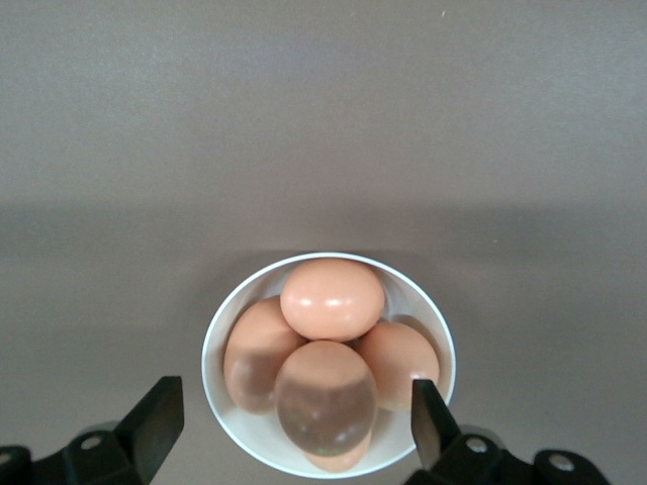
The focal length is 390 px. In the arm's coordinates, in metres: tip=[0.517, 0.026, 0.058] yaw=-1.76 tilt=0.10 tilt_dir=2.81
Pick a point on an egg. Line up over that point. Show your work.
Egg: pixel (326, 397)
Going straight down, the gripper lands at: (300, 386)
Offset right in the picture ~ 0.011 m
Offset up in the picture ~ -0.003 m
Picture right, in the arm's axes = (cos(yaw), sin(yaw)) = (cos(-1.76), sin(-1.76)) = (-0.188, -0.982)
Picture up, in the arm's axes = (-sin(yaw), cos(yaw)) = (0.982, -0.188)
Move = offset right * picture right + offset up * picture up = 0.011 * (-0.188, -0.982) + (-0.003) * (0.982, -0.188) = (-0.005, -0.010) m
Target = tip + move = (0.517, 0.026) + (-0.005, -0.010) = (0.512, 0.016) m
Distance to move = sqrt((-0.005)**2 + (-0.010)**2) = 0.011 m
Already lined up (within 0.02 m)? 0.011 < 0.02, so yes
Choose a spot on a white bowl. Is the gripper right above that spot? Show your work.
White bowl: pixel (218, 340)
Going straight down, the gripper lands at: (300, 386)
Offset right in the picture ~ -0.042 m
Offset up in the picture ~ 0.007 m
Picture right, in the arm's axes = (cos(yaw), sin(yaw)) = (cos(-1.76), sin(-1.76)) = (-0.188, -0.982)
Picture up, in the arm's axes = (-sin(yaw), cos(yaw)) = (0.982, -0.188)
Move = offset right * picture right + offset up * picture up = -0.042 * (-0.188, -0.982) + 0.007 * (0.982, -0.188) = (0.015, 0.040) m
Target = tip + move = (0.517, 0.026) + (0.015, 0.040) = (0.532, 0.066) m
Distance to move = sqrt(0.015**2 + 0.040**2) = 0.043 m
Lined up (within 0.02 m)? 0.043 >= 0.02, so no
